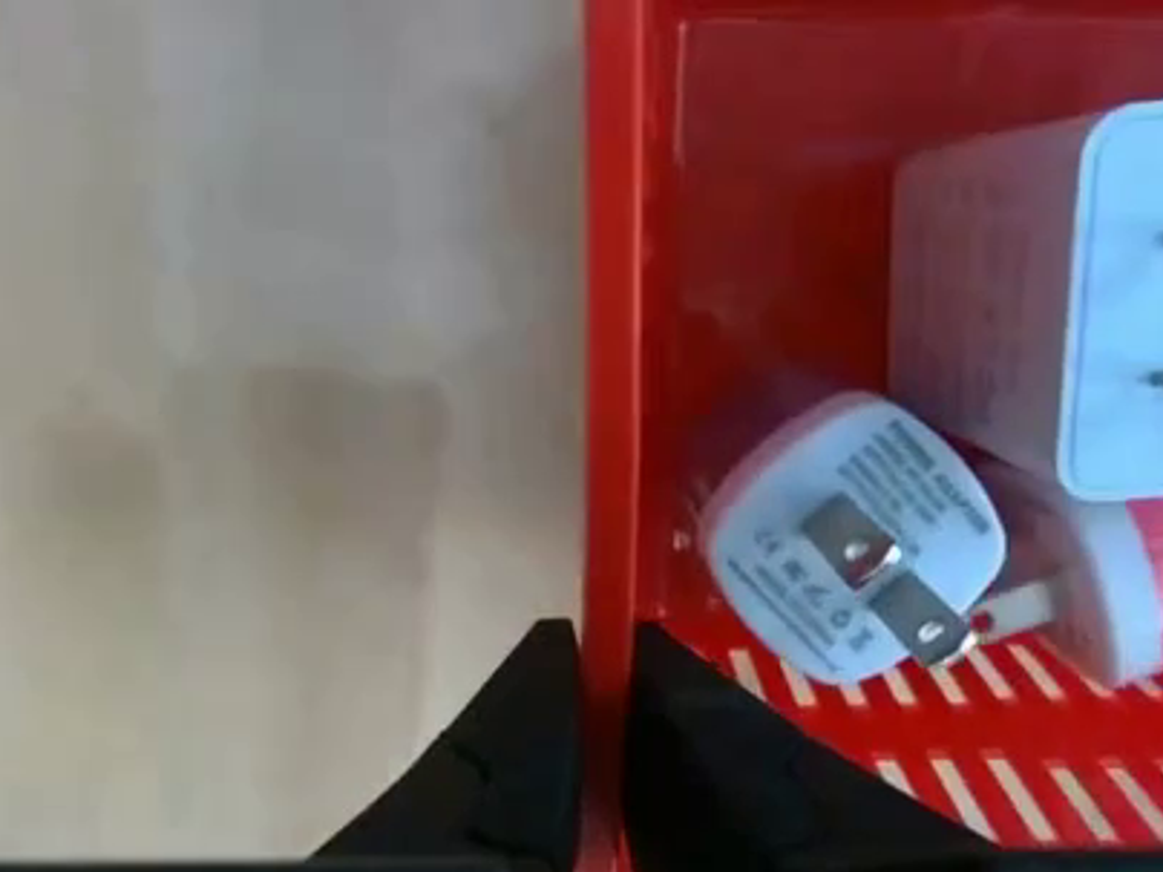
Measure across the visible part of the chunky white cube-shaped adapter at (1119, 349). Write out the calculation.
Real size ~ 3.9 cm
Endpoints: (1119, 107), (1119, 499)
Size in the image = 499 - 107 = 392 px
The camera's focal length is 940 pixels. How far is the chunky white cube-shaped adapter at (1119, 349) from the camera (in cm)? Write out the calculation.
Distance from the camera = focal length * real size / size in the image = 940 * 3.9 / 392 = 9.4 cm
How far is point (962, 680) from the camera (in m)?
0.13
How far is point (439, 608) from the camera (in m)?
0.15
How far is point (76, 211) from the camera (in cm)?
13.7
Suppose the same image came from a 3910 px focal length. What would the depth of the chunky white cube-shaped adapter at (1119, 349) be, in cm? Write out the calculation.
Distance from the camera = focal length * real size / size in the image = 3910 * 3.9 / 392 = 38.9 cm
